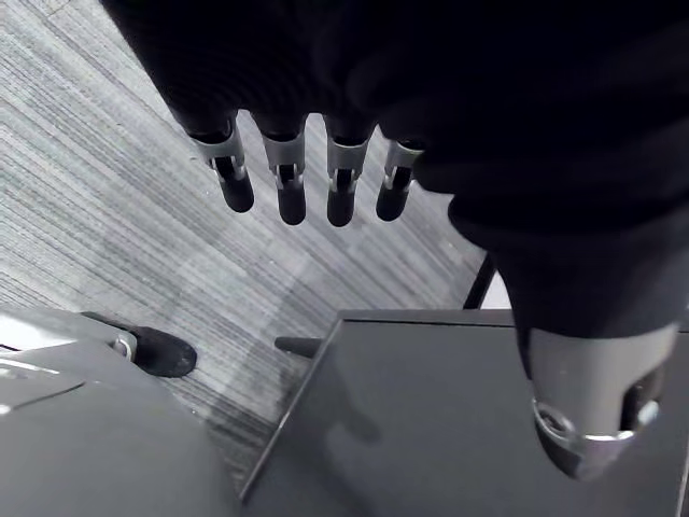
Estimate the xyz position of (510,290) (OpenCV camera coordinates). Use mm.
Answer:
(35, 5, 73)

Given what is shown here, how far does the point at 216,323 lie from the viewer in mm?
590

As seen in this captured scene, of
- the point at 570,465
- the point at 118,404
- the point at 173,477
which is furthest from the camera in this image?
the point at 118,404

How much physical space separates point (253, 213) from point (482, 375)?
51.5cm

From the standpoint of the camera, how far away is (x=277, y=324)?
64.2cm

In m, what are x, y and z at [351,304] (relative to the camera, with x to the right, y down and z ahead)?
(-0.005, 0.081, 0.731)

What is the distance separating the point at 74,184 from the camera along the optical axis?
49.7 cm

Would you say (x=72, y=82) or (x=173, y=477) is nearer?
(x=173, y=477)

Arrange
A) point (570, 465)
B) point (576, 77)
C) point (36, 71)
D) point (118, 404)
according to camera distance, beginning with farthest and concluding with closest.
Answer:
point (36, 71)
point (118, 404)
point (570, 465)
point (576, 77)

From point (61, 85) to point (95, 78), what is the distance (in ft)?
0.155

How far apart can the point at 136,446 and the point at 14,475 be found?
4.5cm

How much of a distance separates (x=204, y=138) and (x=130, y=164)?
0.550 m

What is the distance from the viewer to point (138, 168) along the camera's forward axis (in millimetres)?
537

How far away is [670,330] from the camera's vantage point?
62 mm

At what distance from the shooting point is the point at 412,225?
0.823 metres

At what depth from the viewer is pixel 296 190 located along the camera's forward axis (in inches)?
6.62

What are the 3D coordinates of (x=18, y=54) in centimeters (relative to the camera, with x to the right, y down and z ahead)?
(-49.1, -31.3, 46.3)

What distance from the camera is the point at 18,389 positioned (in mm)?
141

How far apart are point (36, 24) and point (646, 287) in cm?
76.6

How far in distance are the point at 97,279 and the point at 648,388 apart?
64.1 cm

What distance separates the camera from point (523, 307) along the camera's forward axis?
0.071 metres

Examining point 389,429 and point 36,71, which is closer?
point 389,429

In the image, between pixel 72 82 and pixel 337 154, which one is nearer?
pixel 337 154
